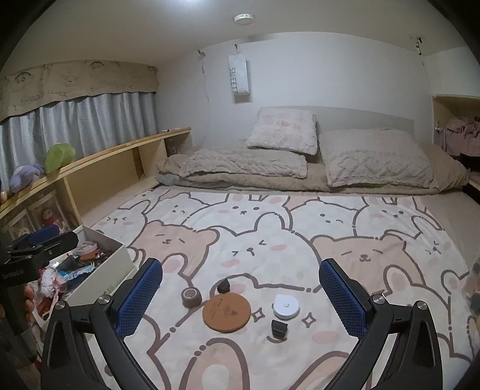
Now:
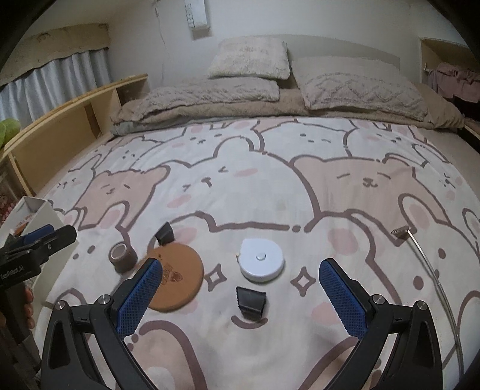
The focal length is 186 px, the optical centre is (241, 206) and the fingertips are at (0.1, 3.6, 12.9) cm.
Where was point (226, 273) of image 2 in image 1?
[264, 313]
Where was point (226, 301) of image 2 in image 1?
[264, 328]
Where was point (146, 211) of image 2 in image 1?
[204, 266]
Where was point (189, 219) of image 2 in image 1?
[240, 277]
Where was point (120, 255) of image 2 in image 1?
[192, 296]
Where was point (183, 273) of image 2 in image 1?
[238, 311]
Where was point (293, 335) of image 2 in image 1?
[301, 346]
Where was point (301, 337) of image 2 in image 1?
[306, 348]
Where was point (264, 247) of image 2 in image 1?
[288, 300]
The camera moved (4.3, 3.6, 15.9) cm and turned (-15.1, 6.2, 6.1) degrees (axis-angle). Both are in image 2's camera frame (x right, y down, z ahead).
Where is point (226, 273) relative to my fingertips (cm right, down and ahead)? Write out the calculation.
In image 1: (264, 313)
Lens distortion: too large to triangulate
Depth by eye ≈ 20.5 cm
Right of the camera ≈ -1.8 cm
Down from the camera ≈ 7.7 cm
Offset = (right, down, depth) − fingertips = (-1.8, 7.7, 20.5) − (0.1, 3.6, 12.9) = (-1.9, 4.1, 7.6) cm
Between the fingers? no
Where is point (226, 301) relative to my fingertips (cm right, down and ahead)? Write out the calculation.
In image 1: (264, 328)
Lens distortion: too large to triangulate
Depth by eye ≈ 17.8 cm
Right of the camera ≈ -1.6 cm
Down from the camera ≈ 10.1 cm
Offset = (right, down, depth) − fingertips = (-1.6, 10.1, 17.8) − (0.1, 3.6, 12.9) = (-1.7, 6.5, 4.9) cm
Between the fingers? no
